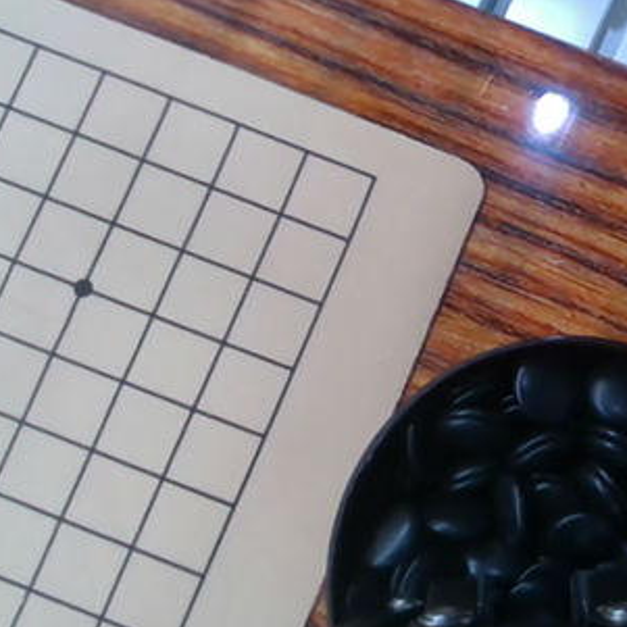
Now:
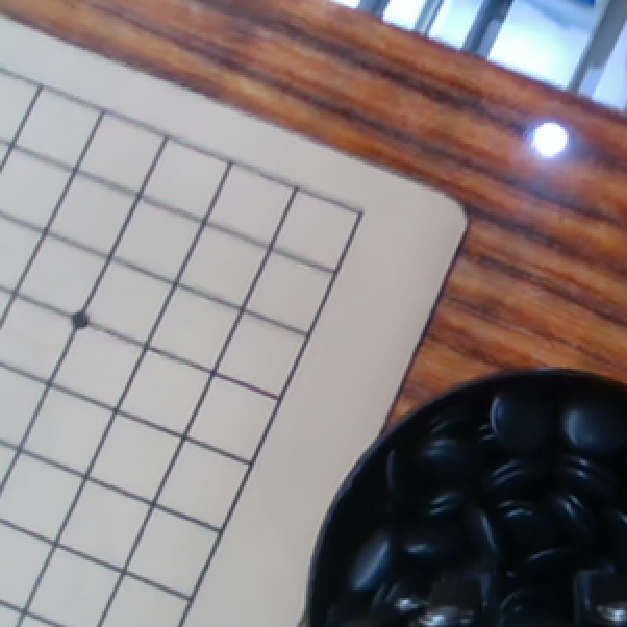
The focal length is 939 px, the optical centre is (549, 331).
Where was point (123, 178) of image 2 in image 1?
[126, 141]
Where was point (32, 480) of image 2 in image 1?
[36, 453]
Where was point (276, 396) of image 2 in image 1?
[289, 367]
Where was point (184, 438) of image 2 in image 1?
[193, 410]
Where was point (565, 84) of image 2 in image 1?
[585, 45]
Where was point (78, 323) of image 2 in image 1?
[81, 292]
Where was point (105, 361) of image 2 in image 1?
[110, 331]
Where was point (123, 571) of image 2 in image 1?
[132, 547]
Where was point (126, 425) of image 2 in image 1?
[132, 397]
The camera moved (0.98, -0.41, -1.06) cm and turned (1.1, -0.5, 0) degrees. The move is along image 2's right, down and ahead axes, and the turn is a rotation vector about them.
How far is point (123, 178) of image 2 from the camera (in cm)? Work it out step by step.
Match in image 1: (126, 141)
Lens distortion: small
Corrected for the turn = (126, 141) rotated by (-1.1, 0.5, 0) degrees = (137, 160)
Shift in y = 160 - 178 = -18 px
Pixels from centre = 160 - 331 = -171 px
Depth = (focal length * move down - pixels from centre * move ahead) / shift = (939 * (-0.41) - (-171) * (-1.06)) / (-18) = (-384.99 - 181.26) / (-18) = -566.25 / (-18) = 31.5 cm
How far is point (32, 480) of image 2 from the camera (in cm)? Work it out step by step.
Match in image 1: (36, 453)
Lens distortion: small
Corrected for the turn = (36, 453) rotated by (-1.1, 0.5, 0) degrees = (45, 471)
Shift in x = 45 - 32 = 13 px
Pixels from centre = 45 - 549 = -504 px
Depth = (focal length * move right - pixels from centre * move ahead) / shift = (939 * 0.98 - (-504) * (-1.06)) / 13 = (920.22 - 534.24) / 13 = 385.98 / 13 = 29.7 cm
